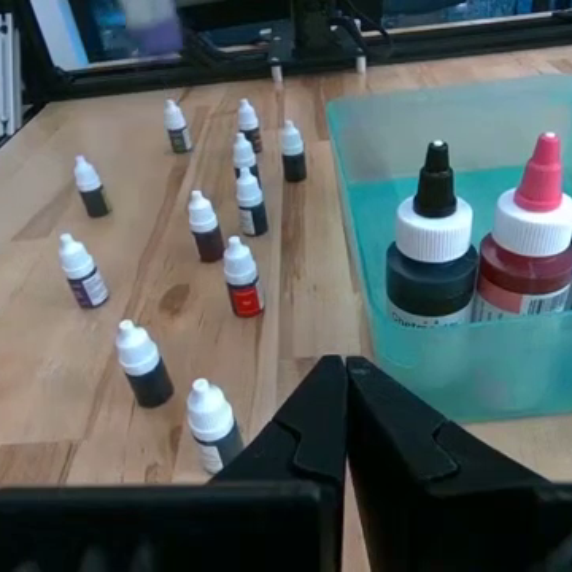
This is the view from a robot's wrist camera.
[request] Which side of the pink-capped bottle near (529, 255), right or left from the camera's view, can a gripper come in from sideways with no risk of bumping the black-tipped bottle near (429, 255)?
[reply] right
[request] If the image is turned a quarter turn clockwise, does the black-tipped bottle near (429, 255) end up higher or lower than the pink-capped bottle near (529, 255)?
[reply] higher
